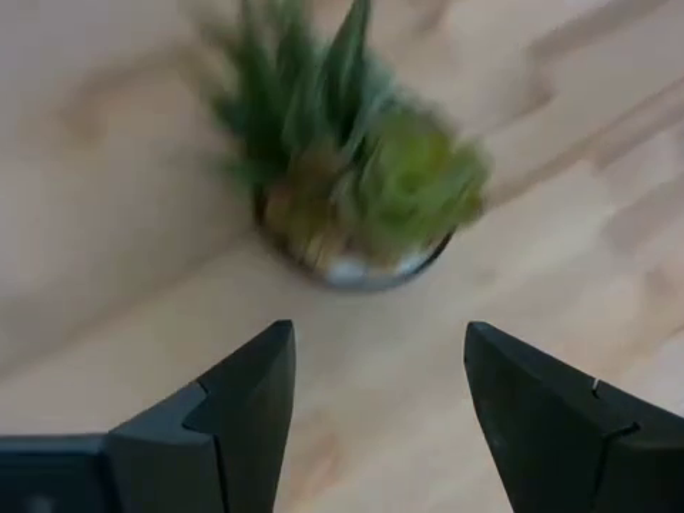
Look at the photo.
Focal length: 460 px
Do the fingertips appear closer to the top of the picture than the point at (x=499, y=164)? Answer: no
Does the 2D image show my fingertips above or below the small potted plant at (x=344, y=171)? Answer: below
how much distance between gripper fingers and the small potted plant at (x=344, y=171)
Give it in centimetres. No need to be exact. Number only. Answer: 10
